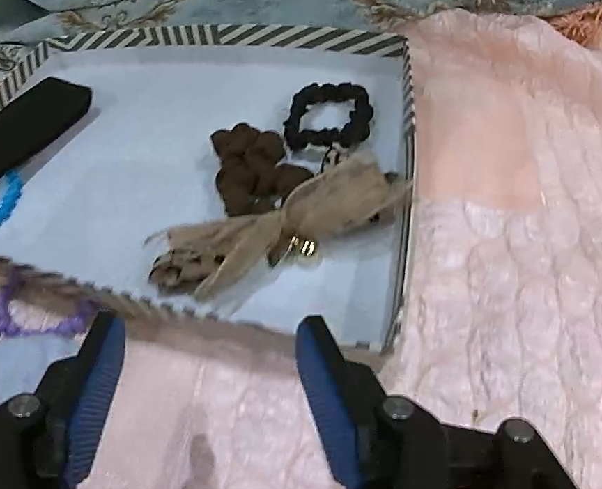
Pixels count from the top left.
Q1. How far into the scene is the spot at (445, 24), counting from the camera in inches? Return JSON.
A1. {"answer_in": 12}

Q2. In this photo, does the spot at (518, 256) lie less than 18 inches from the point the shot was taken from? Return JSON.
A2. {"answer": true}

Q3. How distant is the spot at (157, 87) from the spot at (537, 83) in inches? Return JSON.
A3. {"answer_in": 12}

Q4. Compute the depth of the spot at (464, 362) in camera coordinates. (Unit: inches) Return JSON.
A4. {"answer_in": 8}

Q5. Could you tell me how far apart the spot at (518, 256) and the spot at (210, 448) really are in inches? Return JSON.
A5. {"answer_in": 7}

